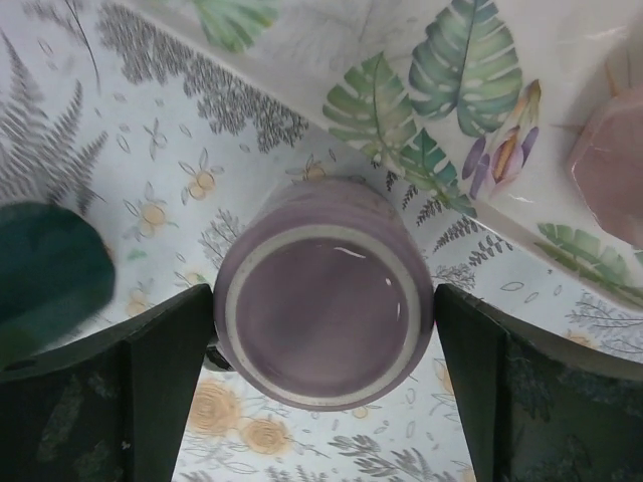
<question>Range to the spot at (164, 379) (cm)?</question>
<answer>10.6 centimetres or so.</answer>
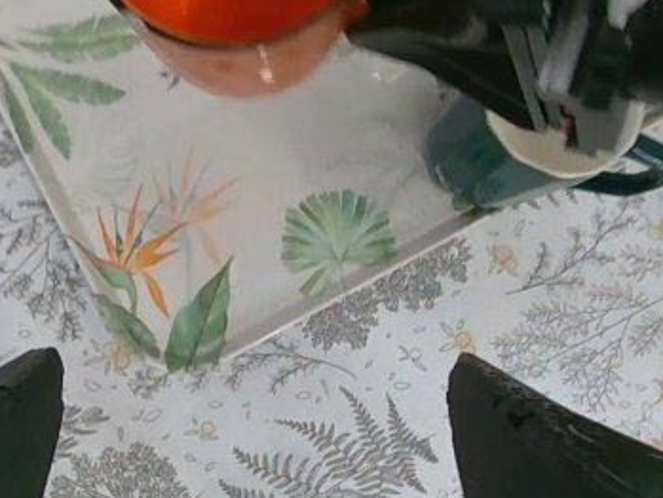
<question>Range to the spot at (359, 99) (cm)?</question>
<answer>47.4 centimetres or so.</answer>
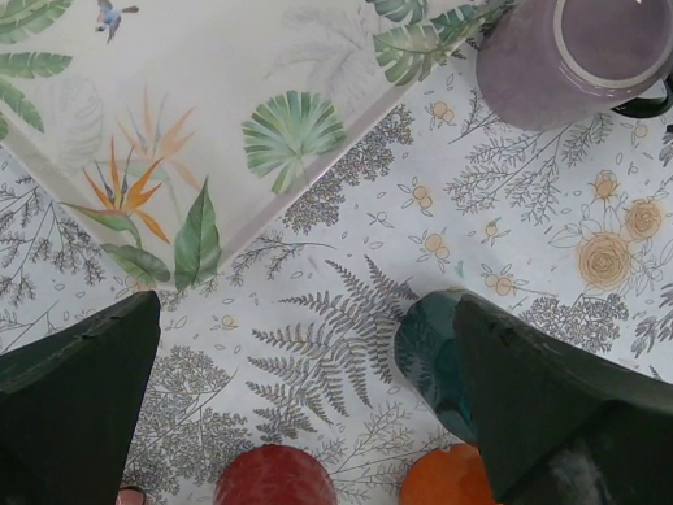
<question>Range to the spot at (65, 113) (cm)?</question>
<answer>32.9 centimetres or so.</answer>
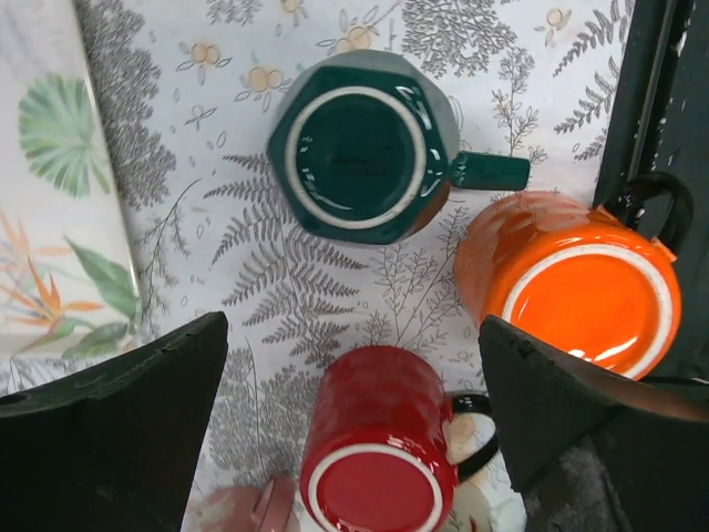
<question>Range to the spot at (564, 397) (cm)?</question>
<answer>8.9 centimetres or so.</answer>
